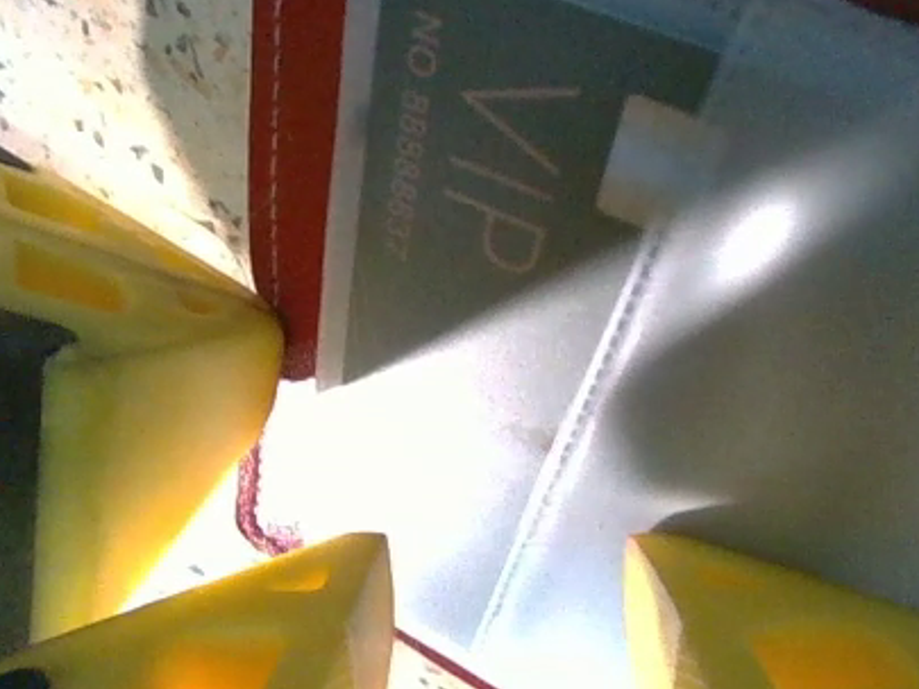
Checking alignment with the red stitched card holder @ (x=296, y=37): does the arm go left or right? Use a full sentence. To grasp the red stitched card holder @ (x=296, y=37), the jaws have to slide left.
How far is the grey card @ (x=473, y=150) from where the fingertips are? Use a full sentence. The grey card @ (x=473, y=150) lies roughly 46 mm from the fingertips.
